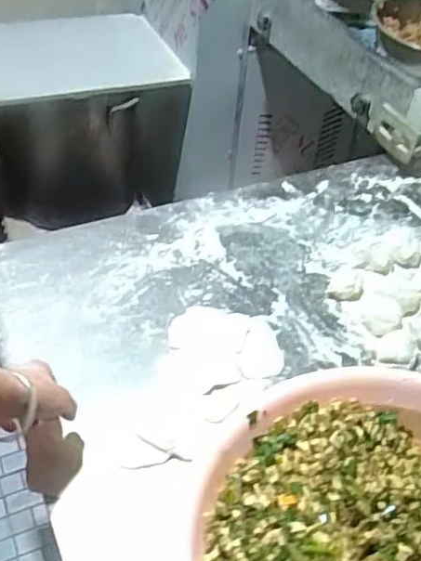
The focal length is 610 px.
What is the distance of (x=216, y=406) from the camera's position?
24.67 inches

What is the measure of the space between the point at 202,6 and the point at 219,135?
316 mm

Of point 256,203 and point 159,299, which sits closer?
point 159,299

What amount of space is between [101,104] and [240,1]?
351mm

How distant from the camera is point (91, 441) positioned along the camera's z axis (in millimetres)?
598

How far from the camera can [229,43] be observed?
1352mm

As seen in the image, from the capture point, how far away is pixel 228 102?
1478mm

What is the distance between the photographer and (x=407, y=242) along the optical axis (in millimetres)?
834

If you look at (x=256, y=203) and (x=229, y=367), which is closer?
(x=229, y=367)

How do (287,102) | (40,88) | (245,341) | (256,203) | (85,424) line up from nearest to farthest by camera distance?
(85,424) < (245,341) < (256,203) < (40,88) < (287,102)

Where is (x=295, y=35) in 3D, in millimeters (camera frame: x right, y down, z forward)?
(160, -460, 1192)

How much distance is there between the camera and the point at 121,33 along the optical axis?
4.620 ft

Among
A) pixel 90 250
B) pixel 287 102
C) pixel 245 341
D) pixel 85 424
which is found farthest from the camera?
pixel 287 102

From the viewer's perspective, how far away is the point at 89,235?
0.846m

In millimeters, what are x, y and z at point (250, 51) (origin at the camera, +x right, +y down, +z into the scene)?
(87, -493, 1364)

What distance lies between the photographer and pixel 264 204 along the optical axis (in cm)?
92.1

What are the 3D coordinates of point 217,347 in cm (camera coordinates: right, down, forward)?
(0.7, 7.7, 69.0)

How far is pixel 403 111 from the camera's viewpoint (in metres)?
0.967

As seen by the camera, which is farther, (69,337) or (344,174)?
(344,174)

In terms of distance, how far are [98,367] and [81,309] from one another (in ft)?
0.332

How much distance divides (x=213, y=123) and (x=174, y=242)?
0.747 metres

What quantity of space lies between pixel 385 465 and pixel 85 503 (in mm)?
283

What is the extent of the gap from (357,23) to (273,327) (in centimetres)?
66.6
